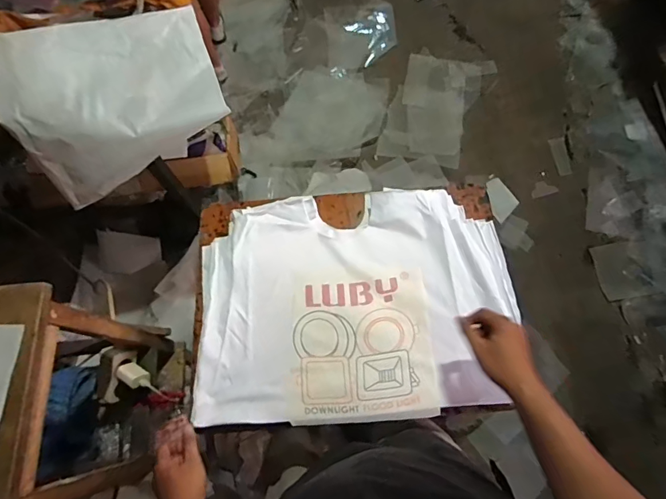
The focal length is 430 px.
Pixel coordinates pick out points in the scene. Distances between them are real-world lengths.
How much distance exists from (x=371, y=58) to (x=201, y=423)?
1777mm

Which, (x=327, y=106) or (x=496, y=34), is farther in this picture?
(x=496, y=34)

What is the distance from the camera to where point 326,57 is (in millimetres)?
1962

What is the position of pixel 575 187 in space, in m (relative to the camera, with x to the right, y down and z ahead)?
(1.005, -0.254, 1.763)

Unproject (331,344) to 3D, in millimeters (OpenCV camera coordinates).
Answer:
(-2, 172, 774)

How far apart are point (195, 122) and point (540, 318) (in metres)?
1.37

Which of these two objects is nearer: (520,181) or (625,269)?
(625,269)

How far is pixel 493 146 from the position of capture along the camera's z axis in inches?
72.69

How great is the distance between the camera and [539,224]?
66.09 inches

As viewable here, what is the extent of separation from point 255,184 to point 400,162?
0.60m

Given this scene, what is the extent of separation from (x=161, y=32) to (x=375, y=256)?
0.74 meters

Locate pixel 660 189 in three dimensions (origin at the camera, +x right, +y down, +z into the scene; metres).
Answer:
(1.357, -0.248, 1.761)

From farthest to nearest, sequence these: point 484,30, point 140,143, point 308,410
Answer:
point 484,30
point 140,143
point 308,410

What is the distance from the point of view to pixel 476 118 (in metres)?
1.87

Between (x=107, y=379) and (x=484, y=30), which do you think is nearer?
(x=107, y=379)

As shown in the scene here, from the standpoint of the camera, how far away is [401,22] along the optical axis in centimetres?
214.2

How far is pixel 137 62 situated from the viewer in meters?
1.01

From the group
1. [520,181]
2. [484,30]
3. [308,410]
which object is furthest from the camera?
[484,30]

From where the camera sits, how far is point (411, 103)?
6.062ft

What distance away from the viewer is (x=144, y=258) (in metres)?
1.65

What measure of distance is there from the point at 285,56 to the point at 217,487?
68.33 inches

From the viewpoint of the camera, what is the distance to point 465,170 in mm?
1739

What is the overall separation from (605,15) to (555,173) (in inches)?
35.42
